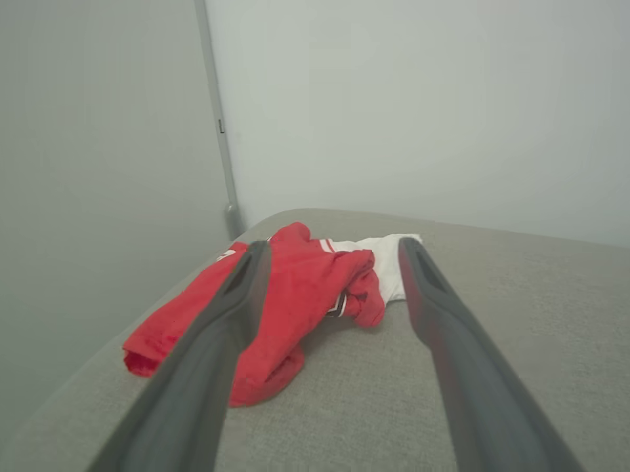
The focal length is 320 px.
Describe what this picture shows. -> A crumpled red garment and a white cloth lie on a grey surface against pale walls, with two grey gripper fingers in the foreground.
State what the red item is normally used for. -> It looks like a piece of clothing, which is normally worn on the body.
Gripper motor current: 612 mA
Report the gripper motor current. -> The gripper motor current is 612 mA.
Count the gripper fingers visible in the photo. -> Two gripper fingers.
Does pixel (228, 297) lie beyond 5 centimetres of the camera? Yes or no? -> yes
